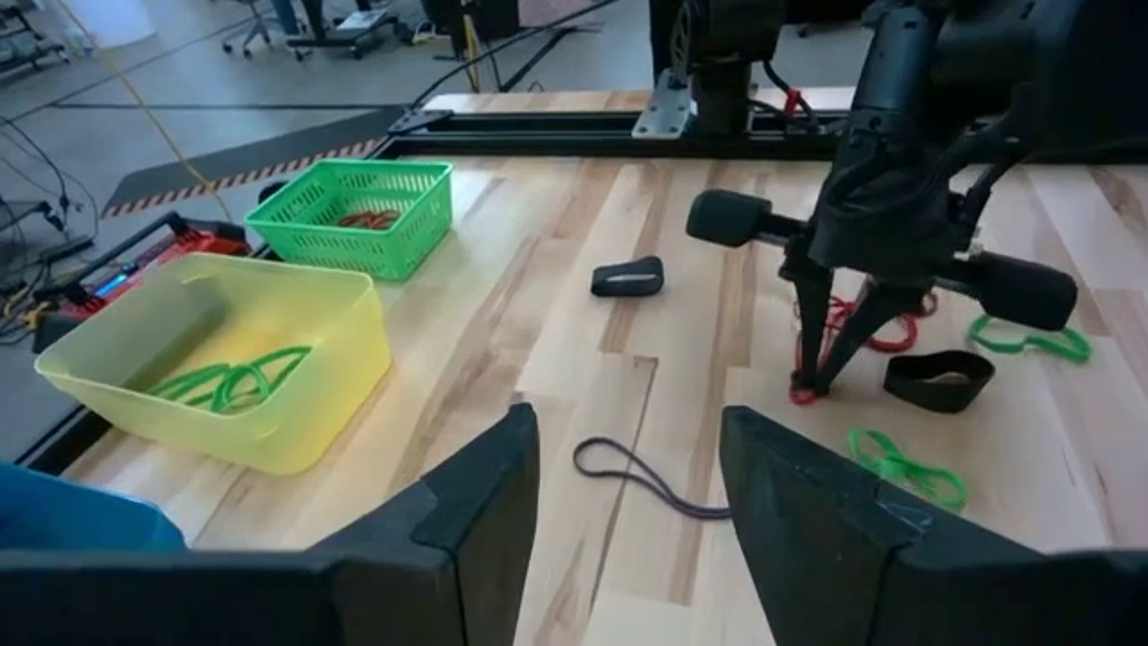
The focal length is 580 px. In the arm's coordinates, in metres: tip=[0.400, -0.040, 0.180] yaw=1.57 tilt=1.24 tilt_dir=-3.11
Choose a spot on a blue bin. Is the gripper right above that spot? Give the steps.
Blue bin: pixel (61, 514)
Going straight down, the gripper lands: below the image
Error right in the image: about -0.298 m
Error up in the image: about 0.100 m
Image right, in the arm's axes = (cos(yaw), sin(yaw)) = (cos(1.57), sin(1.57)) = (0.001, 1.000)
Image up, in the arm's axes = (-sin(yaw), cos(yaw)) = (-1.000, 0.001)
Move = error right * image right + error up * image up = -0.298 * (0.001, 1.000) + 0.100 * (-1.000, 0.001) = (-0.100, -0.298) m
Goal = tip + move = (0.400, -0.040) + (-0.100, -0.298) = (0.300, -0.338) m
Distance to move = sqrt((-0.100)^2 + (-0.298)^2) = 0.314 m
Lined up (within 0.02 m)? 0.314 >= 0.02, so no
